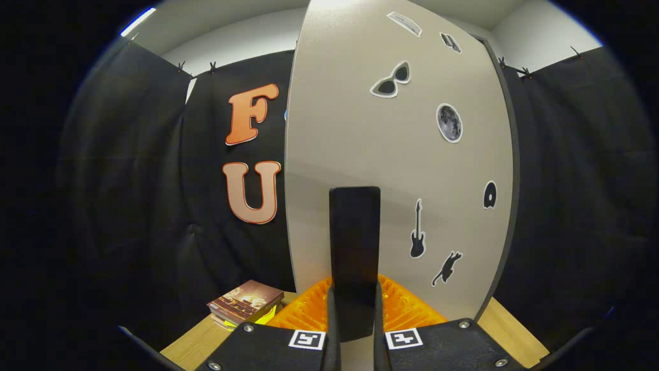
Now find how far the surface at <212, 181> is from the surface at <201, 83>. -> 750 millimetres.
Camera-to-surface at <212, 181> range? -> 932 millimetres.
Compute the depth of the surface at <266, 174> in camera coordinates. -> 854 millimetres.
